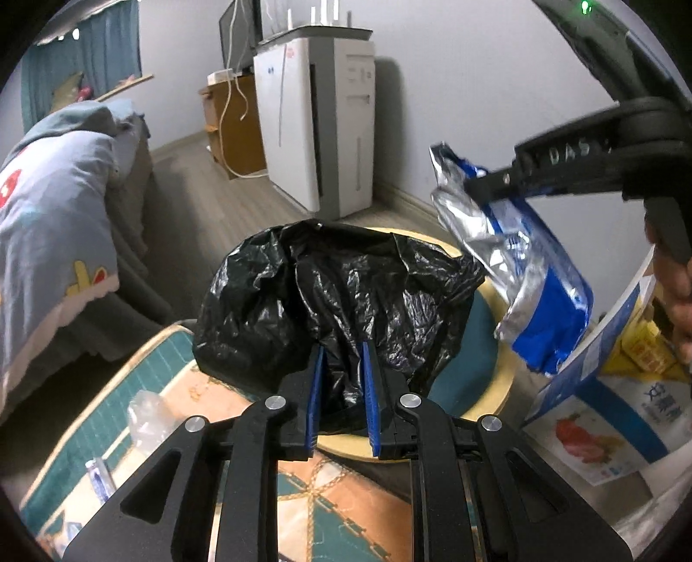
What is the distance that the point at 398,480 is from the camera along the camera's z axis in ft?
1.08

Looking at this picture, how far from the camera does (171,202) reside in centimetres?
103.6

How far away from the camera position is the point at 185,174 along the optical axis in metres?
1.31

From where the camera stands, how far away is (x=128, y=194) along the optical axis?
22.33 inches

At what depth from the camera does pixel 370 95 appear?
614 mm

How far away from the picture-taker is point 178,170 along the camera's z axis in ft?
4.55

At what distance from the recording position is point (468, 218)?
0.485 feet

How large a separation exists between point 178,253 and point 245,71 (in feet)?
3.03

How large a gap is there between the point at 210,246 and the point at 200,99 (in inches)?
91.84

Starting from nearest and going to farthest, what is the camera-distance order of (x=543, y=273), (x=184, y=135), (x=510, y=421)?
(x=543, y=273) → (x=510, y=421) → (x=184, y=135)

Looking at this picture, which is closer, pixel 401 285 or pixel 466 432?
pixel 466 432

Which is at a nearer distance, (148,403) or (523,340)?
(523,340)

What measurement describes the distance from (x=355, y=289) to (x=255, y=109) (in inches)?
47.36

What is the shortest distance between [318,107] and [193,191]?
0.87m

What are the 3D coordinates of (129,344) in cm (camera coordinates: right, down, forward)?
(-39.1, 10.6, 35.2)

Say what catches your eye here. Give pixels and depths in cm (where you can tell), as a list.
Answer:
- patterned mat (173,359): 22.6 cm
- printed box (605,415)
- crumpled black trash bag (302,294): 13.1 cm
- packet (532,276): 11.2 cm

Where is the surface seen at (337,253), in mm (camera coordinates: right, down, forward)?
(-5, -18, 145)

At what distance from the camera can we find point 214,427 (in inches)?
2.52
